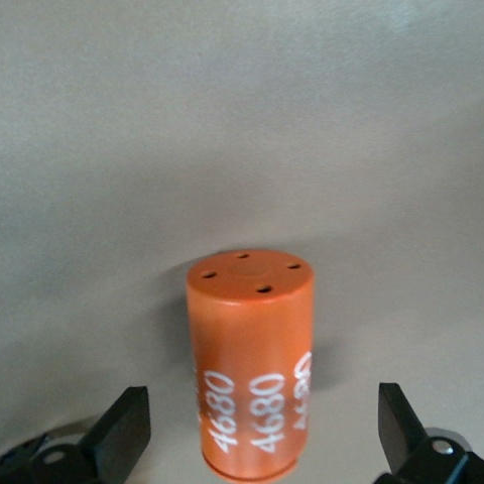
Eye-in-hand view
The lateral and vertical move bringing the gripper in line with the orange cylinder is 0.1 inches left and 1.9 inches up.
